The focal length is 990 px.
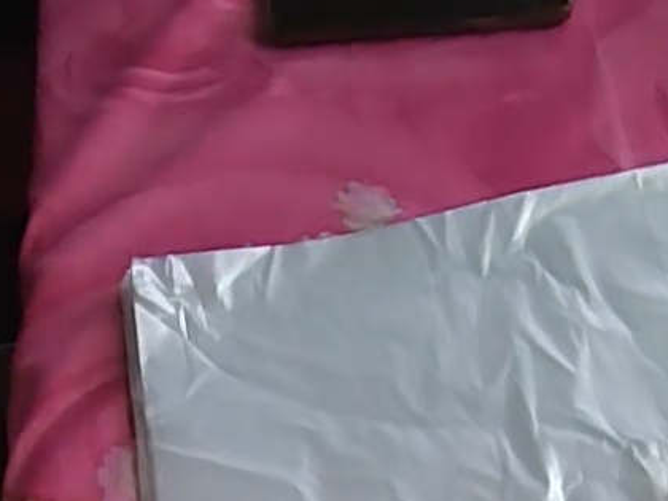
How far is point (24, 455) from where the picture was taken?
406 mm

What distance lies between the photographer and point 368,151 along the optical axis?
1.599 feet

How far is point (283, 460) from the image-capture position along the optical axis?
38.4 cm

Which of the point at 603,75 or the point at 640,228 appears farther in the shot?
the point at 603,75

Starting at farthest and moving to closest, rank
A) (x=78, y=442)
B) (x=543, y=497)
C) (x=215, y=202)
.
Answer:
(x=215, y=202) > (x=78, y=442) > (x=543, y=497)

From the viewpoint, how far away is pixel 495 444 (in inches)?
14.77

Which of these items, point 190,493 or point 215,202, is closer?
point 190,493

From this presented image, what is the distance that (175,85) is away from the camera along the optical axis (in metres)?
0.520

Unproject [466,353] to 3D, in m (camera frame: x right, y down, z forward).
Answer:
(0.054, 0.042, 0.398)

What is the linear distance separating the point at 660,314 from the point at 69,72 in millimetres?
335

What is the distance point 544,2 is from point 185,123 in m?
0.194

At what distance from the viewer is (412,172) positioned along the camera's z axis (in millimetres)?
482

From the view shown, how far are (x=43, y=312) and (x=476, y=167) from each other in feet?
0.690

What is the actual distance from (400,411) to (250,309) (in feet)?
0.260

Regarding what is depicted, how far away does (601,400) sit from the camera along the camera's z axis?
1.254 ft

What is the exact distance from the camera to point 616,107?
1.585 ft

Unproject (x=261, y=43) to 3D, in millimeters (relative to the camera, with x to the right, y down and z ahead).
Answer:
(-38, -108, 529)

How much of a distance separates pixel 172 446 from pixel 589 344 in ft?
0.564

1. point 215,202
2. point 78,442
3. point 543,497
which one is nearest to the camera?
point 543,497

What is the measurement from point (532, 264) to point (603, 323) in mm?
42

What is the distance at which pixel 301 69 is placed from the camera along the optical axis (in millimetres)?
516

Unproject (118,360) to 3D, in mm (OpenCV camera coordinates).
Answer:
(-91, 47, 428)
